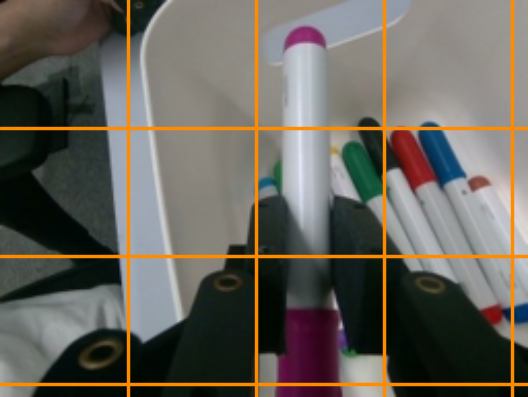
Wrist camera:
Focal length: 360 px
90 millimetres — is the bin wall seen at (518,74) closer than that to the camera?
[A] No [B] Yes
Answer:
A
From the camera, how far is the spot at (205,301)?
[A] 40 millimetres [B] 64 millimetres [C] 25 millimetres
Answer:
B
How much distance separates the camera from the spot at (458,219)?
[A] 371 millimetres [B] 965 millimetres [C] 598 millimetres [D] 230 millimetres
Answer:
D
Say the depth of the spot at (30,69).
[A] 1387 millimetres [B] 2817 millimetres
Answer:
A
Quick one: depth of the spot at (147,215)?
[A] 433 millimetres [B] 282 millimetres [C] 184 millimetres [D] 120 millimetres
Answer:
B
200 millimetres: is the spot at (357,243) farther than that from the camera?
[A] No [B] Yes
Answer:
A
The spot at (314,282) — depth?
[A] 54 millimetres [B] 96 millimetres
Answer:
B
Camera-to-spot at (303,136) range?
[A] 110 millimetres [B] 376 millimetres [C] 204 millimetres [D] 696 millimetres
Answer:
A
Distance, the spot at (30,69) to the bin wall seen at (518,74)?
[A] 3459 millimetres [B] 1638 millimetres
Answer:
B
